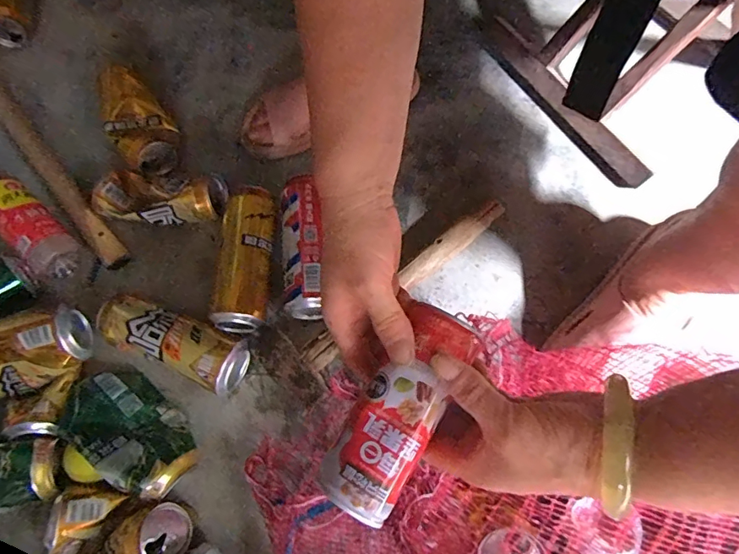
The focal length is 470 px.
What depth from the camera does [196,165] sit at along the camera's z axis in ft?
2.106

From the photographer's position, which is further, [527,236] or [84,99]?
[84,99]

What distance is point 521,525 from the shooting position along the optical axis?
0.422 metres

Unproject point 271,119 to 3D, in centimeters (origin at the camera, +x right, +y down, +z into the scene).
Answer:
(-13.1, -20.9, 61.9)

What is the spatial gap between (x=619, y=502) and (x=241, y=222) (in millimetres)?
424

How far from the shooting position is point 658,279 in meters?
0.454

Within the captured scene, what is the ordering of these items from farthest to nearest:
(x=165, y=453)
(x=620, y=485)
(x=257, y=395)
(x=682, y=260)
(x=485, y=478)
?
(x=257, y=395)
(x=165, y=453)
(x=682, y=260)
(x=485, y=478)
(x=620, y=485)

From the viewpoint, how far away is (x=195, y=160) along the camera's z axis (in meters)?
0.643

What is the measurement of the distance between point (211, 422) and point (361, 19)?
16.97 inches

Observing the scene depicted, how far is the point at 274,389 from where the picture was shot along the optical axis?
53.1 centimetres

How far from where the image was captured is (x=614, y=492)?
0.833 ft

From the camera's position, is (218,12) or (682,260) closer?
(682,260)

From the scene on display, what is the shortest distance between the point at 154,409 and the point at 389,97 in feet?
1.342

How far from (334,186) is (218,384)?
0.283 meters

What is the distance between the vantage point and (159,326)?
0.488 m

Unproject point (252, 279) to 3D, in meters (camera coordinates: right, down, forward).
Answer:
(-0.132, 0.003, 0.519)

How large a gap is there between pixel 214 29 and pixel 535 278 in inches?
23.91

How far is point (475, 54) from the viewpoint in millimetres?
705

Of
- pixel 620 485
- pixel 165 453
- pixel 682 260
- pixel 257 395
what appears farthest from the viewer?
pixel 257 395

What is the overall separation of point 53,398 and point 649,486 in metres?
0.536

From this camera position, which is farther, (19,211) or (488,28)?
(488,28)

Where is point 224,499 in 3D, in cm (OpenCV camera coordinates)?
(-15.9, 24.3, 50.6)

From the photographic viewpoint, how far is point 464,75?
700 mm
